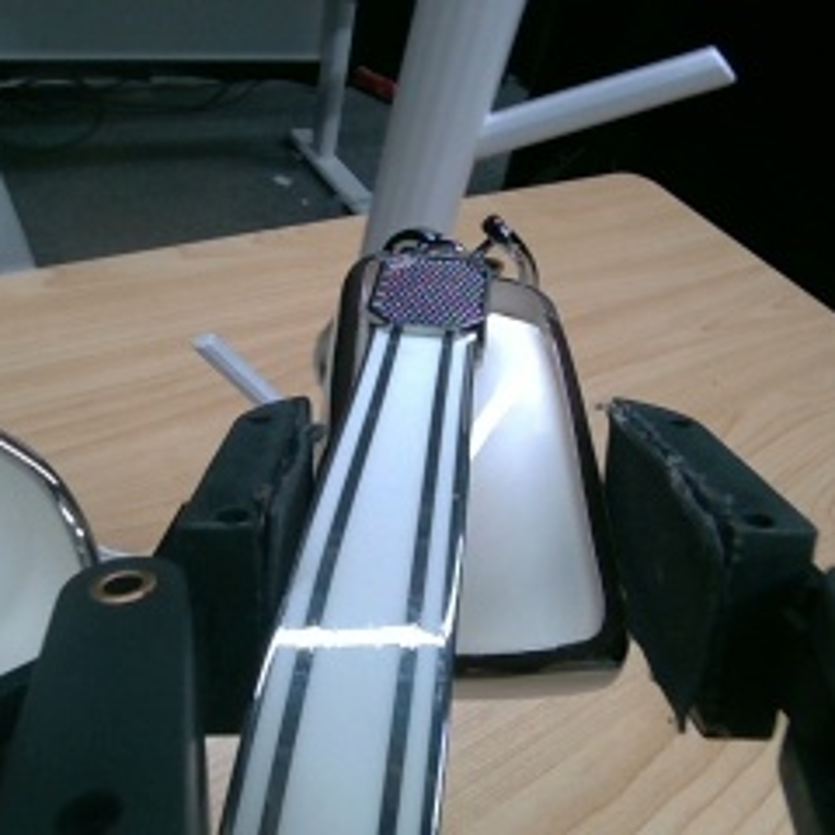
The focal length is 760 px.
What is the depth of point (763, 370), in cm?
45.5
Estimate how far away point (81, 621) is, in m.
0.063
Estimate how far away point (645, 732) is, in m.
0.278
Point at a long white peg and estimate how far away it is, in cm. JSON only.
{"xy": [596, 102], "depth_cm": 14.5}
